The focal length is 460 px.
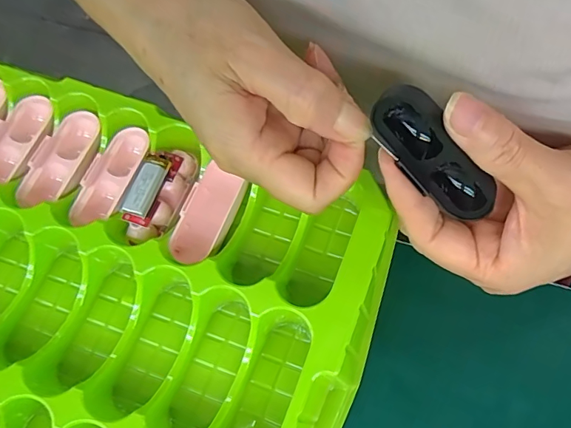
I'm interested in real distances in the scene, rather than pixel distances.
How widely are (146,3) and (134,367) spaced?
16.3 centimetres

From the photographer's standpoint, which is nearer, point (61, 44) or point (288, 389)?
point (288, 389)

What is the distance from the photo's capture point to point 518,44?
6.89 inches

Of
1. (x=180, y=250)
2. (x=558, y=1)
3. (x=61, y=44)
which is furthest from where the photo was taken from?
(x=61, y=44)

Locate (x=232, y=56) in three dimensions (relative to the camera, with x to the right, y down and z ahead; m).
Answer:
(-0.018, -0.057, 0.178)

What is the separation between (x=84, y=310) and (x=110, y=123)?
0.102 m

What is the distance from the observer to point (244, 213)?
25.1 cm

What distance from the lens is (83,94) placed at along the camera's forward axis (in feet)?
0.884

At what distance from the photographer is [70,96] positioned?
0.890 feet

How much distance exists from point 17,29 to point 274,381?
1266mm

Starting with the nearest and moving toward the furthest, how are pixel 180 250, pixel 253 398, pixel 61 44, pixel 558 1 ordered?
pixel 558 1 < pixel 253 398 < pixel 180 250 < pixel 61 44

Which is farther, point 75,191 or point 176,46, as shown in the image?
point 75,191

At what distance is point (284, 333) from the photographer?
228mm

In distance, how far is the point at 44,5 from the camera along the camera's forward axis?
4.201ft

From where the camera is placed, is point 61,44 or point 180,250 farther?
point 61,44

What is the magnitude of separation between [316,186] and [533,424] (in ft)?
0.503

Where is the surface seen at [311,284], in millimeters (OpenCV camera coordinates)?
(15, 38, 235)

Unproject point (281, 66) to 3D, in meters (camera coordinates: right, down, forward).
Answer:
(0.000, -0.053, 0.175)

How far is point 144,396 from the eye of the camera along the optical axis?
222 millimetres

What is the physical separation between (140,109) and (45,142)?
5.7cm

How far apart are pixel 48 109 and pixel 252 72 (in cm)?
16.6

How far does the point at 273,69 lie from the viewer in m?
0.175

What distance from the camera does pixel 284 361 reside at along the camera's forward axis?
22.2 cm
